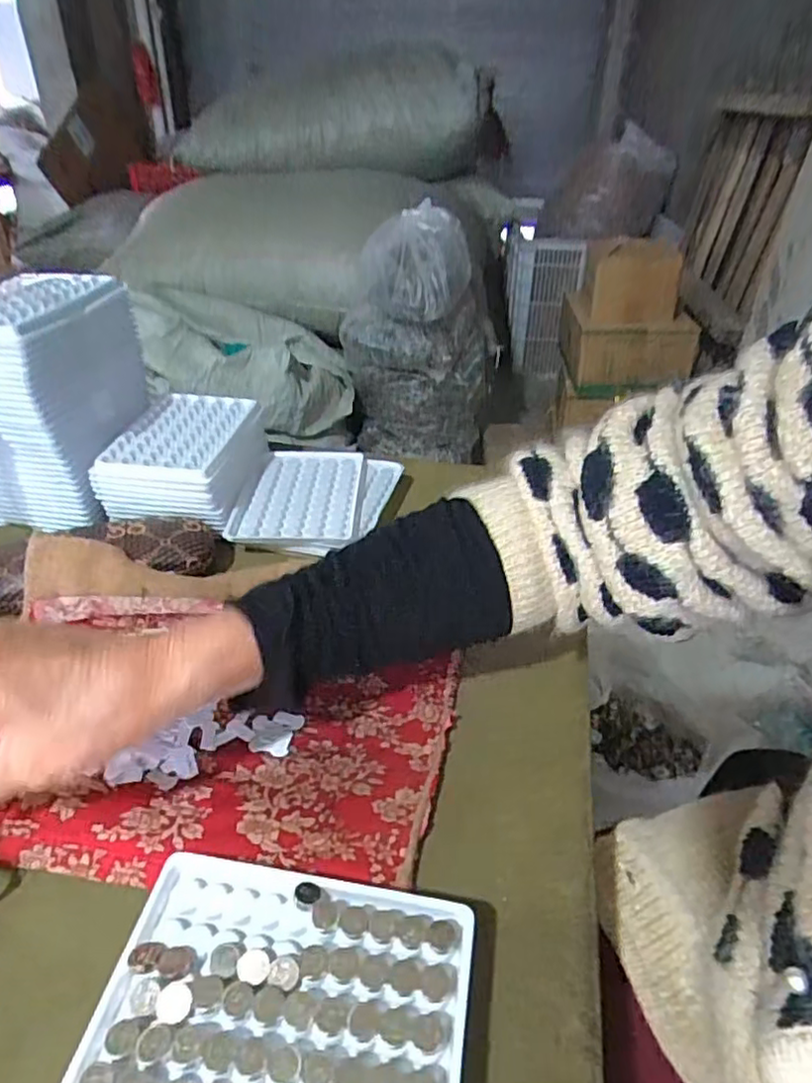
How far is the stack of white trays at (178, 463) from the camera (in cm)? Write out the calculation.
Edges: (95, 460), (266, 460)
Physical size ≈ 14.0 cm
Apparent size = 266 - 95 = 171 px
Focal length ≈ 640 px
Depth = focal length * physical size / apparent size = 640 * 14.0 / 171 = 52.4 cm
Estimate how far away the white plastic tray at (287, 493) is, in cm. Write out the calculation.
Edges: (232, 511), (359, 511)
Physical size ≈ 10.3 cm
Apparent size = 359 - 232 = 127 px
Depth = focal length * physical size / apparent size = 640 * 10.3 / 127 = 51.9 cm
